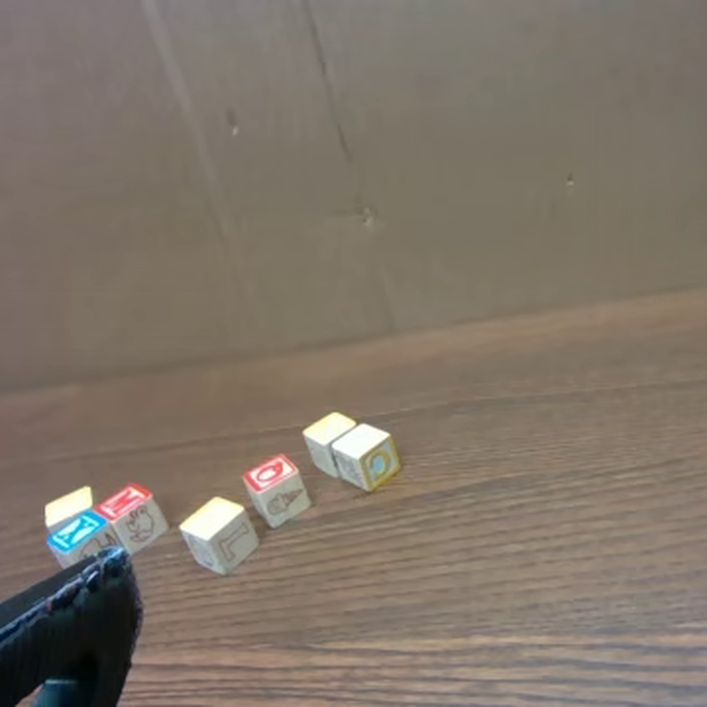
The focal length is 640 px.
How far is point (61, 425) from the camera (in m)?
0.638
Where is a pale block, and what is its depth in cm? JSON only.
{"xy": [218, 531], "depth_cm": 37.7}
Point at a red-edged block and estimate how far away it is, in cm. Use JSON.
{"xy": [130, 509], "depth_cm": 41.8}
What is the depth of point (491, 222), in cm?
59.8
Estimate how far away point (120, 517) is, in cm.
41.3
